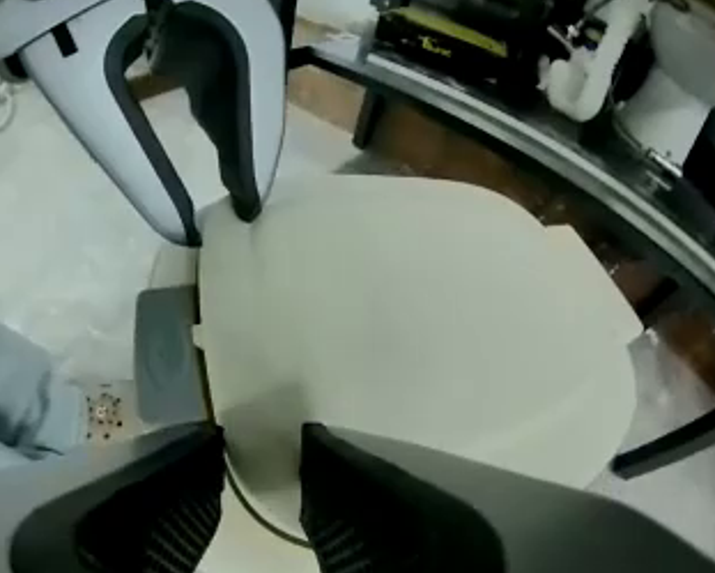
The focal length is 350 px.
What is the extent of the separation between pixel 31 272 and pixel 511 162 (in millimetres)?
890

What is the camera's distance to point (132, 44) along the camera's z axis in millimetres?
99

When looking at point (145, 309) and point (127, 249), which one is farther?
point (127, 249)

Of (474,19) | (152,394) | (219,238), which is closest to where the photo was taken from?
(152,394)

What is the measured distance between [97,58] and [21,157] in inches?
40.82

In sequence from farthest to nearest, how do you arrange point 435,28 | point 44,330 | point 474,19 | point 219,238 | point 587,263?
point 474,19
point 435,28
point 44,330
point 587,263
point 219,238

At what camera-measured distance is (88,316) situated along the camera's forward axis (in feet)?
1.63

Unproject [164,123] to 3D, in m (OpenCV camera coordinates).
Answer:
(-0.554, -0.490, 0.851)

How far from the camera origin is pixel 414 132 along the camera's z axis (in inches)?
38.02

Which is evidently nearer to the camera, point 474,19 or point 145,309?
point 145,309

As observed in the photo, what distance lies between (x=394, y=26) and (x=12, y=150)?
1083 millimetres

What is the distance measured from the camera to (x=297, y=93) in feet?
3.44

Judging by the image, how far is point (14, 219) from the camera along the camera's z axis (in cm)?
53.7

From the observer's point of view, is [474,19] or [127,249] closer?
[127,249]

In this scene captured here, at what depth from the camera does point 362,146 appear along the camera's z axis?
3.370 ft

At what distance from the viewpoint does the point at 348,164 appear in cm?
95.6

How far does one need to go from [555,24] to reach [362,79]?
0.77 metres

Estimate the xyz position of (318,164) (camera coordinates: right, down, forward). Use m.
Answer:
(-0.099, -0.336, 0.922)

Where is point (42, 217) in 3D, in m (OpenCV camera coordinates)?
(-0.701, -0.150, 0.566)

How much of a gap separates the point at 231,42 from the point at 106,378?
0.55 metres

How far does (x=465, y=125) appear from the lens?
0.50m

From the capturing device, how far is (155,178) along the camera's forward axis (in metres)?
0.11

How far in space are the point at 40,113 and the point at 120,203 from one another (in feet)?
2.08
